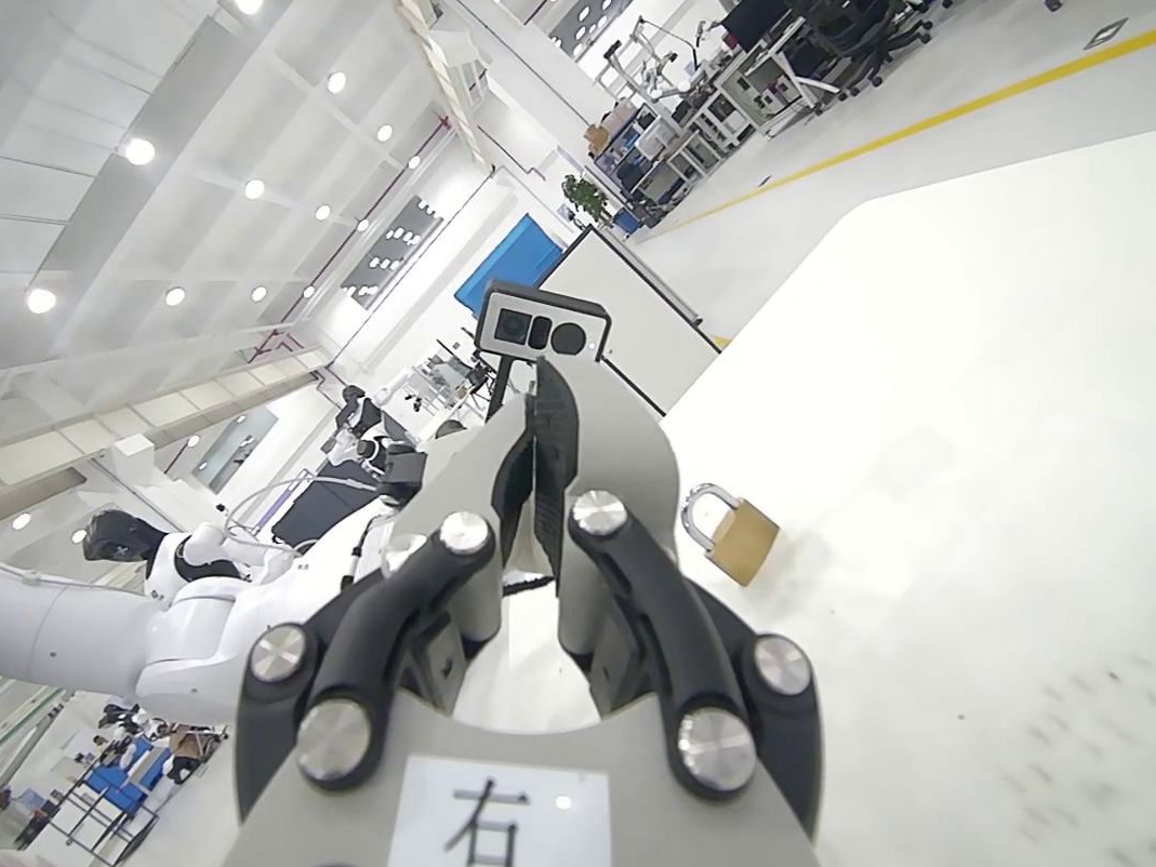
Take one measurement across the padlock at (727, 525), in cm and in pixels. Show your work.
Physical size ≈ 4.2 cm
Edges: (706, 556), (745, 500)
Size in the image = √((745 - 706)² + (556 - 500)²) = 68 px
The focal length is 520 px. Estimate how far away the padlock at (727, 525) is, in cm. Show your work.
Depth = focal length × physical size / size in the image = 520 × 4.2 / 68 = 32.1 cm
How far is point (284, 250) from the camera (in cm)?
537.8
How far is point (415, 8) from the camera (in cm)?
387.5
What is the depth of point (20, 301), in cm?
318.8
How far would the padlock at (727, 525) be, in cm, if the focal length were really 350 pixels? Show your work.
Depth = focal length × physical size / size in the image = 350 × 4.2 / 68 = 21.6 cm
